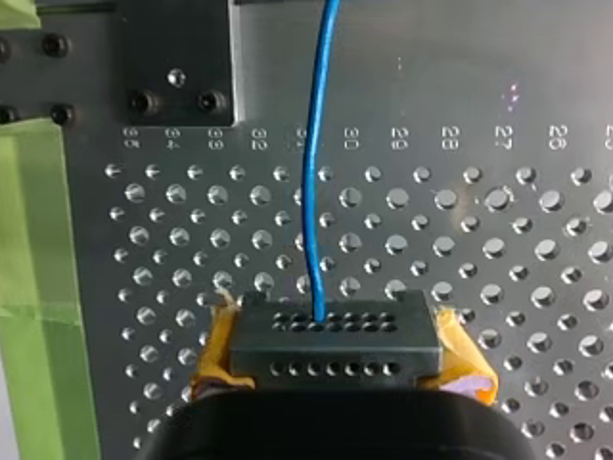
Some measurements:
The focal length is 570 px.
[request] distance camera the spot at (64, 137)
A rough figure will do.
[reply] 269mm
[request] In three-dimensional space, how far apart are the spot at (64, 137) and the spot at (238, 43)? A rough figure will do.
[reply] 94mm
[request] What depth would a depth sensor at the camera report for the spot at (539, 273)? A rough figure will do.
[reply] 233mm
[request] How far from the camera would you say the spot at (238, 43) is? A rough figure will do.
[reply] 240mm
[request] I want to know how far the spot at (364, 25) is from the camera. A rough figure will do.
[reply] 229mm
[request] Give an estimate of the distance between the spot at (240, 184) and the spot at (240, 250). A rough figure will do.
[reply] 30mm
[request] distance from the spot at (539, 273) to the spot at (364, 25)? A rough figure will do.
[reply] 121mm
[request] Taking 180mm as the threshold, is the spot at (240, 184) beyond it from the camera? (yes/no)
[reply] yes
